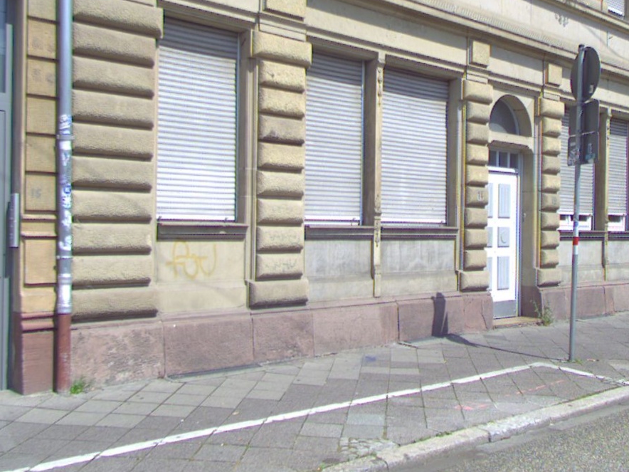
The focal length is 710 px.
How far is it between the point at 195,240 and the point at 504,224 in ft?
18.0

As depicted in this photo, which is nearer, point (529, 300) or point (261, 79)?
point (261, 79)

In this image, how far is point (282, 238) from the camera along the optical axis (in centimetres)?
757

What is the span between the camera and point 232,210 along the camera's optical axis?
757cm

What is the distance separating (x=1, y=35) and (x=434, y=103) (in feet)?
18.0

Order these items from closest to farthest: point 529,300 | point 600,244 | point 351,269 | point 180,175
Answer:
point 180,175 → point 351,269 → point 529,300 → point 600,244

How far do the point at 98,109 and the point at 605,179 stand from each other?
356 inches

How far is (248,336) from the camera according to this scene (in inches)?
287

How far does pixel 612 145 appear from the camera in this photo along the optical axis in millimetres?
12562

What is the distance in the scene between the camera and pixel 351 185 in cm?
860

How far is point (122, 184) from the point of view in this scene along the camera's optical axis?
21.3ft

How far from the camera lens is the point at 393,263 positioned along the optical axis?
8839 mm

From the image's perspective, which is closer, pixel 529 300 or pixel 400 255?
pixel 400 255

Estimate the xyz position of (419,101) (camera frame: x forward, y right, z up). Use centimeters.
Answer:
(935, 140, 173)

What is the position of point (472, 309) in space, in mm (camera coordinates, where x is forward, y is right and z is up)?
(9564, 2163, -963)

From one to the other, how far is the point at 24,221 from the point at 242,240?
2.20 meters

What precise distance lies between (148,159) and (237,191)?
3.87ft

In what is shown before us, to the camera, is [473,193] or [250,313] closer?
[250,313]

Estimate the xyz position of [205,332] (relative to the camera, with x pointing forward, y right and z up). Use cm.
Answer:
(697, -107, -91)

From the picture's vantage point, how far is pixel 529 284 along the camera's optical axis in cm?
1086

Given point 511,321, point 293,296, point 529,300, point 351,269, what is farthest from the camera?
point 529,300

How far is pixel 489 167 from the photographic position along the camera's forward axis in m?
10.5

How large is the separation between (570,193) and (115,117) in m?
8.06
